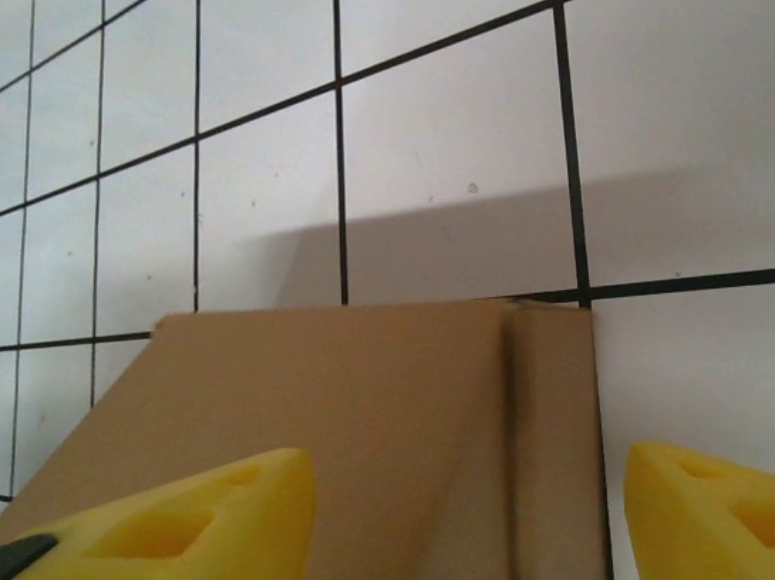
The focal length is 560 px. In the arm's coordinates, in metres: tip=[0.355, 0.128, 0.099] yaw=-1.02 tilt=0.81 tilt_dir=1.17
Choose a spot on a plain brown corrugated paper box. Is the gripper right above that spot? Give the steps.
Plain brown corrugated paper box: pixel (505, 498)
Going straight down, the gripper lands at: (618, 422)
Offset right in the picture ≈ -0.009 m
Offset up in the picture ≈ -0.011 m
Picture right, in the arm's axes = (cos(yaw), sin(yaw)) = (cos(-1.02), sin(-1.02)) = (0.523, -0.852)
Picture up, in the arm's axes = (-sin(yaw), cos(yaw)) = (0.852, 0.523)
Move = offset right × picture right + offset up × picture up = -0.009 × (0.523, -0.852) + (-0.011) × (0.852, 0.523) = (-0.014, 0.002) m
New position = tip + move = (0.355, 0.128) + (-0.014, 0.002) = (0.341, 0.130) m
Length of the move = √((-0.014)² + 0.002²) = 0.014 m
Lined up (within 0.02 m)? 0.014 < 0.02, so yes
